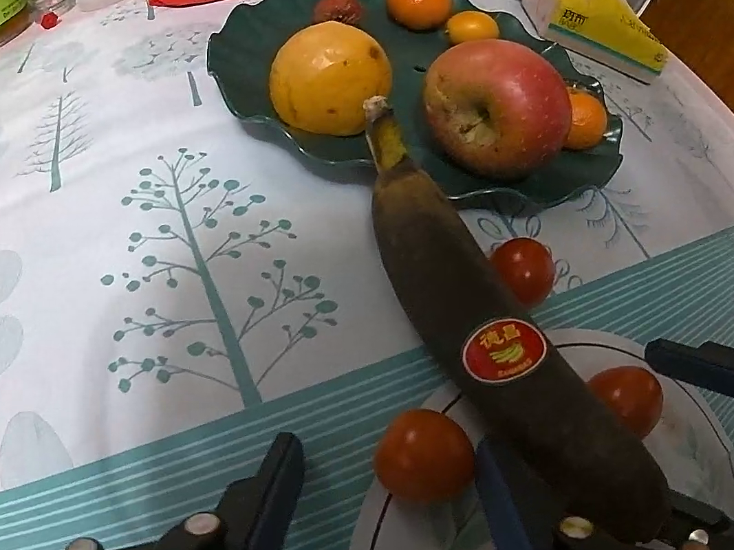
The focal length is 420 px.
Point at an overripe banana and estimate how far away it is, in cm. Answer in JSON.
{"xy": [494, 348], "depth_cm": 11.9}
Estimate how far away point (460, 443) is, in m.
0.115
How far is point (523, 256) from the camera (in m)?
0.145
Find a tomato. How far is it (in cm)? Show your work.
Location: (425, 455)
Edge pixels: (395, 496), (456, 423)
Size in pixels = √((456 − 395)² + (496 − 423)²) = 95 px
Actual size ≈ 2.7 cm
Depth = focal length × actual size ÷ size in pixels = 420 × 2.7 ÷ 95 = 11.9 cm
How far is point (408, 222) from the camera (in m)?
0.126
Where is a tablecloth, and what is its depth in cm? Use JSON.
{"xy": [77, 231], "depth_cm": 14.1}
